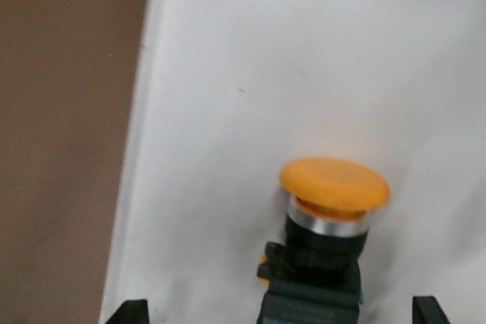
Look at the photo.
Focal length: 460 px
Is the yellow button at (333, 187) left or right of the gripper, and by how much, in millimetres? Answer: right: 19 mm
